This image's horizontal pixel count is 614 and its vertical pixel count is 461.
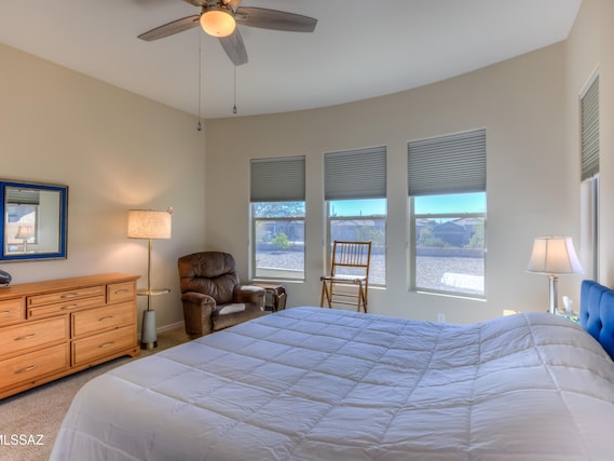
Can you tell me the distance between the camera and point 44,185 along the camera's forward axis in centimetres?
304

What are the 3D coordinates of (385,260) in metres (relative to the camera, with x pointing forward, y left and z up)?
(4.05, -0.94, -0.36)

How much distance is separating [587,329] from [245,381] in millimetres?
1862

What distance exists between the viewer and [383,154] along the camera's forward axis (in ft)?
13.4

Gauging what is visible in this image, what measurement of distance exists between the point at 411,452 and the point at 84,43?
363 centimetres

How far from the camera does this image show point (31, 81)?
2968 mm

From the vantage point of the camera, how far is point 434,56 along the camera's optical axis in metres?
3.11

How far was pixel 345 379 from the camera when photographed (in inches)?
57.5

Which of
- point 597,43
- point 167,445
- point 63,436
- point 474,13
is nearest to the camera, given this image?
point 167,445

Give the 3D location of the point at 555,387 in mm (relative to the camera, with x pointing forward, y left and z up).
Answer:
(1070, -772, -487)

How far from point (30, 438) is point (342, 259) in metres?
3.31

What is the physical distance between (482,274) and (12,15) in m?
4.67

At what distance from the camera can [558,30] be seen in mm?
2764

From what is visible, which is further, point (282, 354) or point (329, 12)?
point (329, 12)

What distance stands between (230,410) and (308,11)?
258 centimetres

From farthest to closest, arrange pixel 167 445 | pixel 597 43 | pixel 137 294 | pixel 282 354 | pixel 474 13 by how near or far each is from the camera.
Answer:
pixel 137 294, pixel 474 13, pixel 597 43, pixel 282 354, pixel 167 445

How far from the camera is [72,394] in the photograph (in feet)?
8.51

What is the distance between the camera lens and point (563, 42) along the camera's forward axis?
2925 millimetres

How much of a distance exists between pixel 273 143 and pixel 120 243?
231 cm

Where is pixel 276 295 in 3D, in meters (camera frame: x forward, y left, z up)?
(4.27, 0.39, -0.83)

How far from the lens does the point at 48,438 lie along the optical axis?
205 centimetres

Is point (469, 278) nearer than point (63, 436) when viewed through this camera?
No

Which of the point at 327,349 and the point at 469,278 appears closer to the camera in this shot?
the point at 327,349
